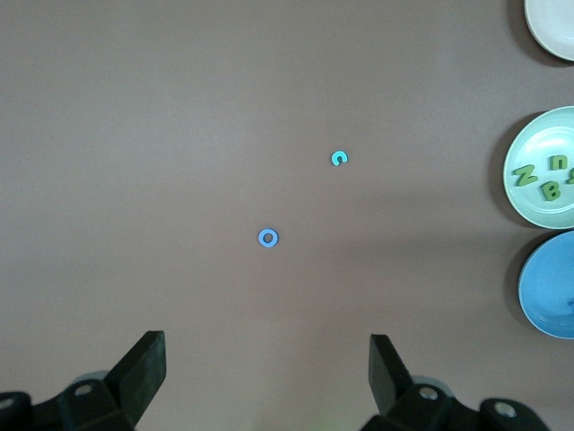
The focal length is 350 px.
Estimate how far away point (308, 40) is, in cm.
56.1
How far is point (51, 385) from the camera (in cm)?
67.2
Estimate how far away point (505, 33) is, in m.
0.553
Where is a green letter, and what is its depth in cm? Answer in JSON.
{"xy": [526, 179], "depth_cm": 58.1}
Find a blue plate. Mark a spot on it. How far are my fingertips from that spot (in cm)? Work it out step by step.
Where the fingertips would meet: at (267, 351), depth ≈ 16.4 cm
Blue plate: at (547, 277), depth ≈ 61.0 cm
Ahead = object depth − fingertip depth = 61.0 − 16.4 = 44.6 cm
Right of the fingertips ≈ 46.6 cm
Down from the fingertips ≈ 4.1 cm
Straight-line distance = √(ahead² + right² + down²) = √(44.6² + 46.6² + 4.1²) = 64.6 cm
